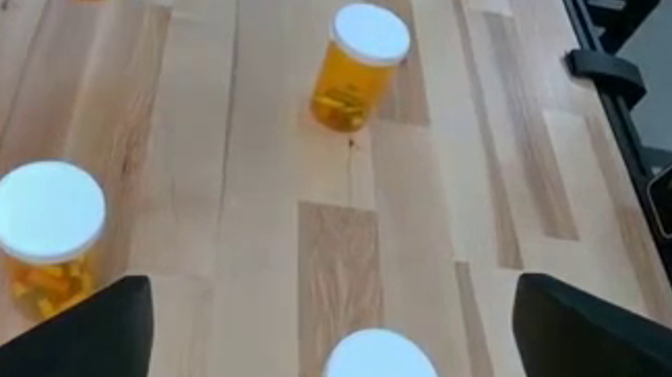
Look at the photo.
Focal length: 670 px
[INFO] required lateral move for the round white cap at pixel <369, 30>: right
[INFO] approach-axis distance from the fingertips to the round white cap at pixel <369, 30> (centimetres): 29
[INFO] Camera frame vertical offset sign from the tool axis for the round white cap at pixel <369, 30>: up
